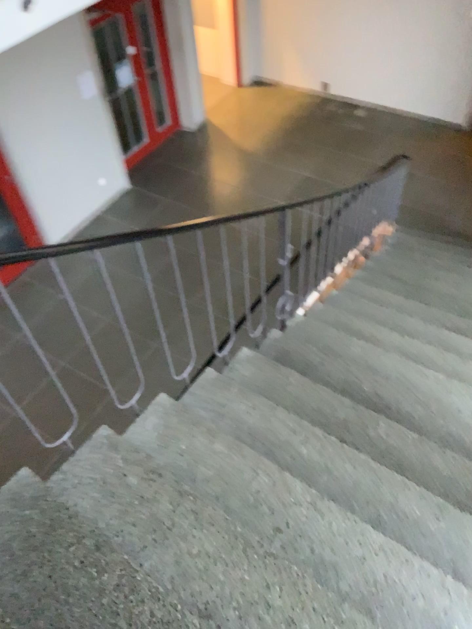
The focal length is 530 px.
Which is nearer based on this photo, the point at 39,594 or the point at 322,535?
the point at 39,594

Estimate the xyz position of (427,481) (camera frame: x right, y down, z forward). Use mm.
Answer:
(805, 725, 2197)

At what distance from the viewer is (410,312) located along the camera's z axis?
3.87 m

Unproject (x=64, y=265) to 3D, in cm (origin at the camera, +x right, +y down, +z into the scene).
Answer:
(-49, -12, 150)

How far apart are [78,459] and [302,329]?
169cm

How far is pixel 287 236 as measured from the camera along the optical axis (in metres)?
2.73

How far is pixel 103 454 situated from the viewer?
6.17ft

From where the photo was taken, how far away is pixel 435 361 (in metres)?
3.21

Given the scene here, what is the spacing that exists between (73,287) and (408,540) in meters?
1.49

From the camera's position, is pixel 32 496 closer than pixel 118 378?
Yes

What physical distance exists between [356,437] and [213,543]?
962 millimetres

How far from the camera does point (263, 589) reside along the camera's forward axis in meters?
1.57

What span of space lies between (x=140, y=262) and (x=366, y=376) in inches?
63.8

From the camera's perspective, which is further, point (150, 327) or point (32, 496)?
point (150, 327)

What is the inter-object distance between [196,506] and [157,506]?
0.43ft

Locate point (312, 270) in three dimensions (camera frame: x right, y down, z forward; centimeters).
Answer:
(48, -23, 324)

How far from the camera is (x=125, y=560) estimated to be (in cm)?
152

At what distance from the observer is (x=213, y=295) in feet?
7.33

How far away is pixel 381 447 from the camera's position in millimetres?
2336

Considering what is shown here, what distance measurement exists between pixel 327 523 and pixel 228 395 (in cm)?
76

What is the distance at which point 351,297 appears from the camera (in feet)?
12.6

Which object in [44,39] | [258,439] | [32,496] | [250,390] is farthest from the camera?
[250,390]

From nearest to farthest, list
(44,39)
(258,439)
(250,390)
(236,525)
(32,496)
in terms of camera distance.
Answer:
(32,496), (236,525), (44,39), (258,439), (250,390)
